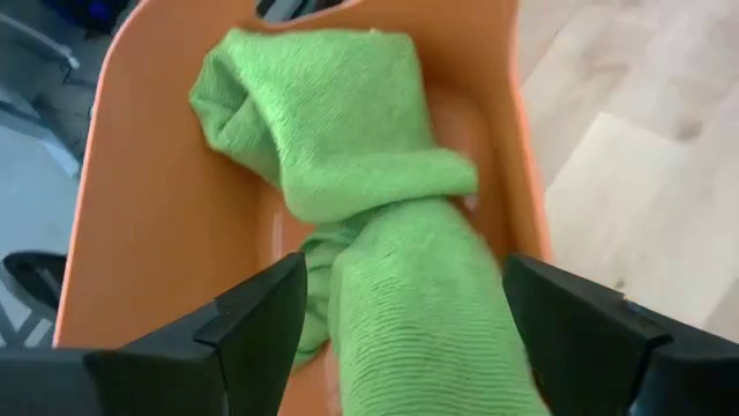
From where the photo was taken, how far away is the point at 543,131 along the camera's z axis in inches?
8.83

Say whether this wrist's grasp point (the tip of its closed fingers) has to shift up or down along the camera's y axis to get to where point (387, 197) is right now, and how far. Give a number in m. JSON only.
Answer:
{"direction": "up", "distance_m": 0.026}

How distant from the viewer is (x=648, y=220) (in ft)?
0.64

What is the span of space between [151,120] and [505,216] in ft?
0.66

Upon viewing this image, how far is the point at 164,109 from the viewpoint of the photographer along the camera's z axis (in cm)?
20.3

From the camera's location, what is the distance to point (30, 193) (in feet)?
5.21

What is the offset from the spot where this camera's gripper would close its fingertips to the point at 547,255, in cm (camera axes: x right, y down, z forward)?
(5.5, -0.3, 2.8)

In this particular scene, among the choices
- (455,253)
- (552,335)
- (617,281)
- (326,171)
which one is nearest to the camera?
(552,335)

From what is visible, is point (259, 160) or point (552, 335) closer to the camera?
point (552, 335)

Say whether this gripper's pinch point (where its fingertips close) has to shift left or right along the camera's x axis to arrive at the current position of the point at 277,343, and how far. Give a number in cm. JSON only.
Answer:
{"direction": "left", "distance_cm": 3.1}

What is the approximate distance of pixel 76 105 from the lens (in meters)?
1.63

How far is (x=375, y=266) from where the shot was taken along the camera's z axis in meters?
0.15

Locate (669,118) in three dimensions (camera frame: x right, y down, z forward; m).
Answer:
(0.165, -0.052, 0.205)

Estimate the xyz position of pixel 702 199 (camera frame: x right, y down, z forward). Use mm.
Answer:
(170, -6, 190)

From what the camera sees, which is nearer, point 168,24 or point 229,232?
point 168,24

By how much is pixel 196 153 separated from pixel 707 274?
280mm

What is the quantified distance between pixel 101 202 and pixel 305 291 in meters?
0.13

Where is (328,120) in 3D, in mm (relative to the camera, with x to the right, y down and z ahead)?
(-21, -43, 176)

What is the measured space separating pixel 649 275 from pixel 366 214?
147mm

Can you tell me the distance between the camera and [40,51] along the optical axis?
1.75 meters

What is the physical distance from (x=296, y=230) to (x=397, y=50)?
13.4 centimetres

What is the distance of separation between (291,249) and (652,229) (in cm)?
21.2

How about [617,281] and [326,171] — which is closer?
[326,171]

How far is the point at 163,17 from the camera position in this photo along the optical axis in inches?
7.24

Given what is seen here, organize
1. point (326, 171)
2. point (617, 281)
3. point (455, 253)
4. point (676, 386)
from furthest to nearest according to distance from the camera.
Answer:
point (617, 281)
point (326, 171)
point (455, 253)
point (676, 386)

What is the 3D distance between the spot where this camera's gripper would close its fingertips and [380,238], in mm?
56

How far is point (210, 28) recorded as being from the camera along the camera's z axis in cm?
19.5
